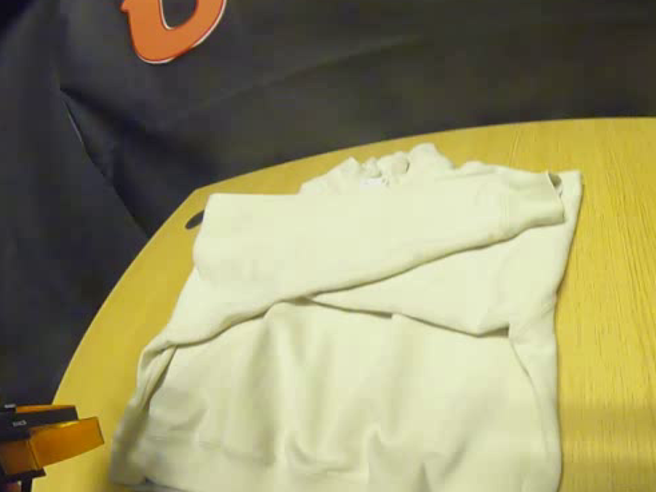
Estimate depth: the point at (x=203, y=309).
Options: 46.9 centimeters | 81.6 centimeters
46.9 centimeters
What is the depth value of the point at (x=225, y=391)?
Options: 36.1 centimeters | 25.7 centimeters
36.1 centimeters
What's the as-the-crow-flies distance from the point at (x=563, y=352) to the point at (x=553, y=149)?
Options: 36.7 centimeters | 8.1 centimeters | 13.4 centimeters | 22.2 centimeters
36.7 centimeters
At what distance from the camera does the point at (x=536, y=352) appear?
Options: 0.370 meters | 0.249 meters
0.249 meters
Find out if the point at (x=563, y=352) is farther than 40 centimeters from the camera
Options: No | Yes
No
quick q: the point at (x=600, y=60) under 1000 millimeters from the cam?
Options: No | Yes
Yes
